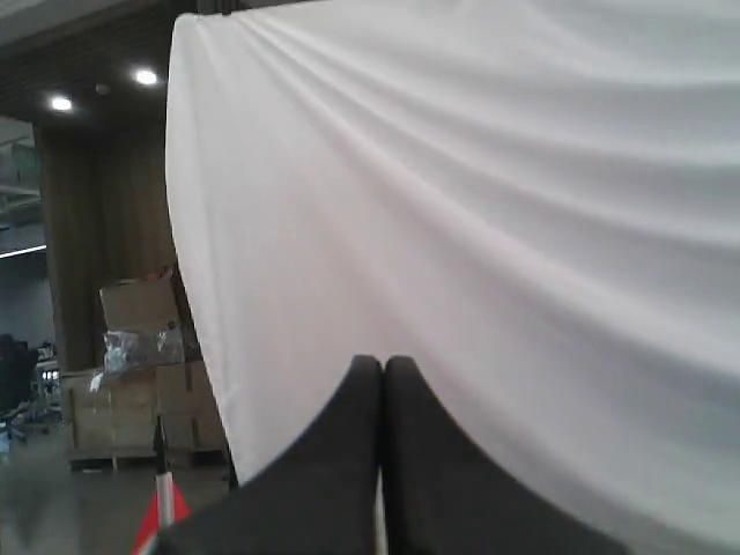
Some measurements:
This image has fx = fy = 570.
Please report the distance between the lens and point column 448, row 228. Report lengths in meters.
The distance from the camera to point column 448, row 228 is 1.18 m.
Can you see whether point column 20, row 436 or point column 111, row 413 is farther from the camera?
When point column 20, row 436 and point column 111, row 413 are compared by camera distance, the farther is point column 20, row 436.
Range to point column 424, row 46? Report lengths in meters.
The distance from the camera to point column 424, row 46 is 1.18 m.
